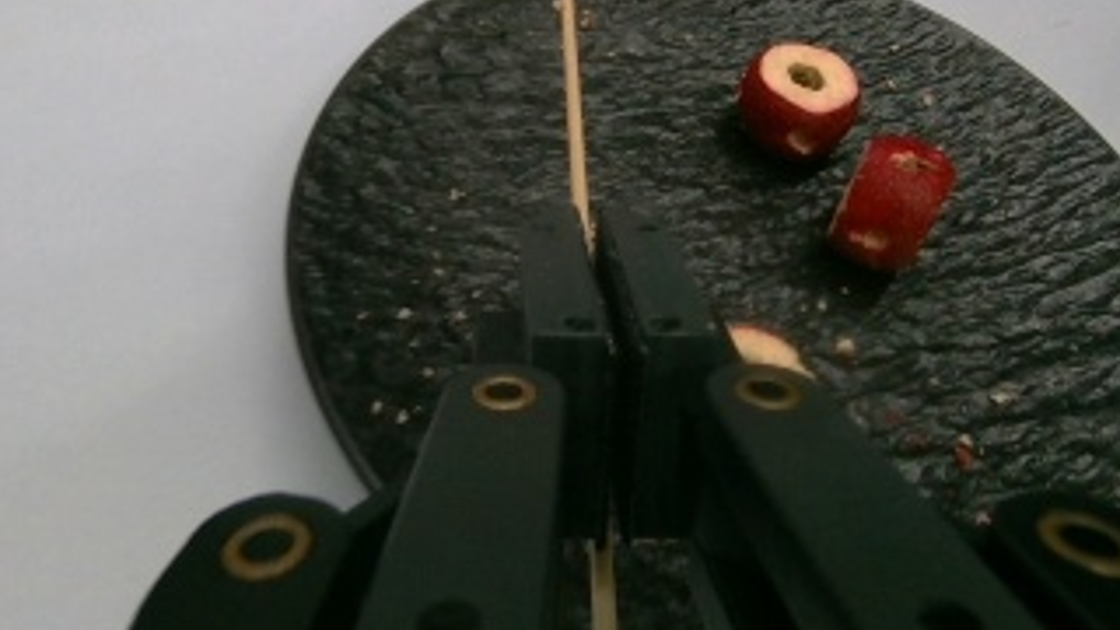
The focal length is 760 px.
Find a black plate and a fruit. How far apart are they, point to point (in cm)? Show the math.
Black plate: pixel (1034, 341), depth ≈ 17.2 cm
Fruit: pixel (799, 85), depth ≈ 19.5 cm
Difference in the image plane ≈ 7.7 cm
Depth difference = 19.5 − 17.2 = 2.3 cm
Distance = √(difference in the image plane² + depth difference²) = √(7.7² + 2.3²) = 8.0 cm
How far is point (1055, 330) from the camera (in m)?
0.172
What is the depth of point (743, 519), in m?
0.063
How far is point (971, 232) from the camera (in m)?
0.191
